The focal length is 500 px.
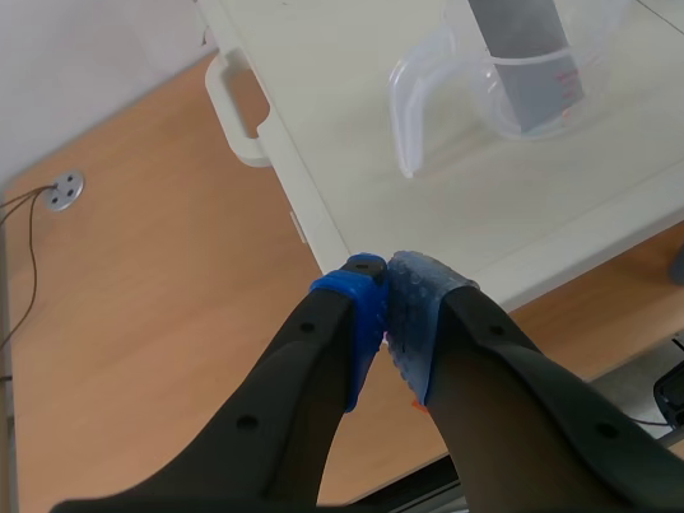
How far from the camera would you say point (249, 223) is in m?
0.641

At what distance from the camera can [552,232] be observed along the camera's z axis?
0.949 ft

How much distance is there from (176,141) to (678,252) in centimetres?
65.1

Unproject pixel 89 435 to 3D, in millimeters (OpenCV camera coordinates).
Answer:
(-295, 211, 581)

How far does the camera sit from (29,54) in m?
0.708

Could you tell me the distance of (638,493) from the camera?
5.5 cm

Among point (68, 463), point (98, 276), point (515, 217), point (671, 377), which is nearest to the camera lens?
point (515, 217)

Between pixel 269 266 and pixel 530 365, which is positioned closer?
pixel 530 365

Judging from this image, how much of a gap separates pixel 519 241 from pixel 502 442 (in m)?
0.229

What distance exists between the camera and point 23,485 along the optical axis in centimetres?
58.1

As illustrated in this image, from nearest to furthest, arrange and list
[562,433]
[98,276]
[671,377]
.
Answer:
[562,433] < [671,377] < [98,276]

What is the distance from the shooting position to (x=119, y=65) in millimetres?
775

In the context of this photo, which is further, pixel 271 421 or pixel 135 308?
pixel 135 308

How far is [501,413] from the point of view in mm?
81

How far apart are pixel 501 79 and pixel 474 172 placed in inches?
2.72

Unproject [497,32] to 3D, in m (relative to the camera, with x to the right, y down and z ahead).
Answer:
(0.091, -0.132, 0.294)

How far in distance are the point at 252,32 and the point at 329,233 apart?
23.0cm

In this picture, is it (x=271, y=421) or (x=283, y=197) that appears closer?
(x=271, y=421)

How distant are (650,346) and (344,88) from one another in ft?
1.151

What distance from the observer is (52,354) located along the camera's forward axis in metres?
0.650

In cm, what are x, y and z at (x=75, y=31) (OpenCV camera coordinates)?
(-38.1, -32.3, 71.1)

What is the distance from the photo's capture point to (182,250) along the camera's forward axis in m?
0.657

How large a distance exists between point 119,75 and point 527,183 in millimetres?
712
